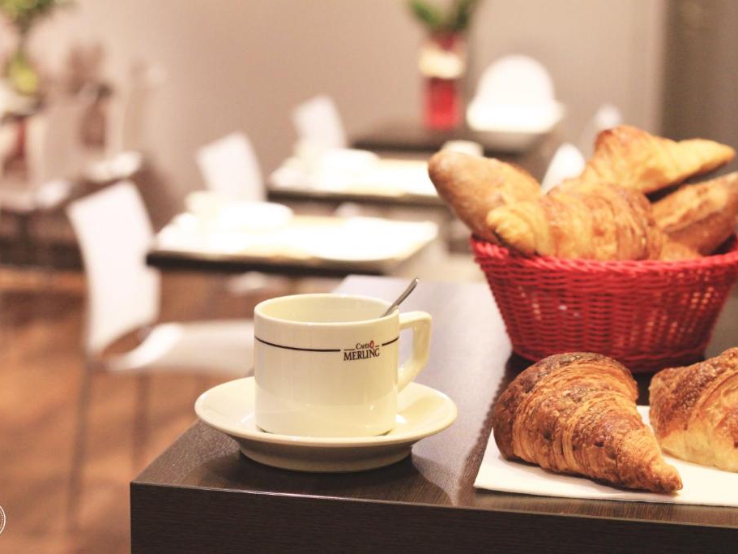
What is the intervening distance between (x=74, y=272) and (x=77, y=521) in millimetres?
2986

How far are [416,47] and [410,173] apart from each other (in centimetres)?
212

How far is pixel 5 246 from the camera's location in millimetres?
5662

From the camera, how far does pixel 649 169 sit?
1175mm

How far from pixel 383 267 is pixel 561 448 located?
163 cm

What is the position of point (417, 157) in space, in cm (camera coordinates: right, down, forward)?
(18, -43, 407)

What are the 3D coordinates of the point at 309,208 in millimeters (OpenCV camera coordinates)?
(-314, -361, 5886)

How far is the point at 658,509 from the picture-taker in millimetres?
741

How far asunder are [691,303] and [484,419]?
0.84ft

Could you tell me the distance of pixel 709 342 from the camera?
3.81 feet

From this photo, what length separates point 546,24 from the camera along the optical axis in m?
5.39

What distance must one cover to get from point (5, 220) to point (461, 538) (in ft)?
17.5

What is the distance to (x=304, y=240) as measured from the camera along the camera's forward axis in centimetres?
266

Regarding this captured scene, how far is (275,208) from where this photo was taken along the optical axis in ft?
9.19

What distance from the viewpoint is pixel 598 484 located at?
780 mm

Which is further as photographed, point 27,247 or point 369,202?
point 27,247

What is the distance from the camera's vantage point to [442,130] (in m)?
4.36

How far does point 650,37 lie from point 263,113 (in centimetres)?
194

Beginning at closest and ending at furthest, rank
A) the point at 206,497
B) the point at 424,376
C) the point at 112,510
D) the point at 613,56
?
1. the point at 206,497
2. the point at 424,376
3. the point at 112,510
4. the point at 613,56

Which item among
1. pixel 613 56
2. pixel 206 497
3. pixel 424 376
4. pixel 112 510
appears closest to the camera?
pixel 206 497

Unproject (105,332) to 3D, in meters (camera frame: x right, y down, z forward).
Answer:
(-0.62, 0.13, 2.63)

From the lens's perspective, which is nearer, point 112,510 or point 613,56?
point 112,510

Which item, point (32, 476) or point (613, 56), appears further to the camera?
point (613, 56)
